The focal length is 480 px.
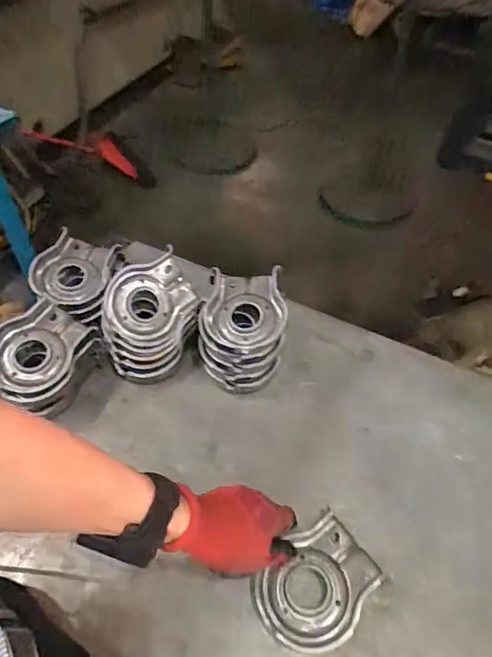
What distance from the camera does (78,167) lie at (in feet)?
7.232

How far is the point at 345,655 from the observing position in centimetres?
45.2

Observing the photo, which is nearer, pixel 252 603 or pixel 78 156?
pixel 252 603

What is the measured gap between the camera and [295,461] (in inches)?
22.55

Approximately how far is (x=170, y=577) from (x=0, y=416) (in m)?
0.276

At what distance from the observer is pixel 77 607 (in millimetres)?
471

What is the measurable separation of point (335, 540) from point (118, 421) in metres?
0.295

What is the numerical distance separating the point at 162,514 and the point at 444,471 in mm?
361

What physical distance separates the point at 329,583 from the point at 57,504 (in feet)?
0.953

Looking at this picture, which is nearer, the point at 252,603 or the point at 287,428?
the point at 252,603

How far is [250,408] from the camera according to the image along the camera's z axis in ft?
2.034

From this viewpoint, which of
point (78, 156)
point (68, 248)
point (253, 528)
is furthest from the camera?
point (78, 156)

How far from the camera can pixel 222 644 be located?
0.451 m

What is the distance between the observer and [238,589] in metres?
0.483

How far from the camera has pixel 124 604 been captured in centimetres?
47.6

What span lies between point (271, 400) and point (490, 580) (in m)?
0.309

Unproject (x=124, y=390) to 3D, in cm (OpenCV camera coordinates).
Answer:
(-16.2, 8.3, 63.4)

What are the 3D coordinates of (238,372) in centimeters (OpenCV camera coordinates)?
(-1.0, 5.7, 60.8)

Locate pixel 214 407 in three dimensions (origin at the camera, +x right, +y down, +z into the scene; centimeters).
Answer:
(-4.1, 10.3, 61.8)

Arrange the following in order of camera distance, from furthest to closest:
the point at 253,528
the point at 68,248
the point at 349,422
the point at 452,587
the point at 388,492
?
the point at 68,248 → the point at 349,422 → the point at 388,492 → the point at 452,587 → the point at 253,528

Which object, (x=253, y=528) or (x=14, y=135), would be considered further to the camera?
(x=14, y=135)

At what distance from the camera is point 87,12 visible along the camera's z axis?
1726 millimetres

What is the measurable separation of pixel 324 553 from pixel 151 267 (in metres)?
0.406
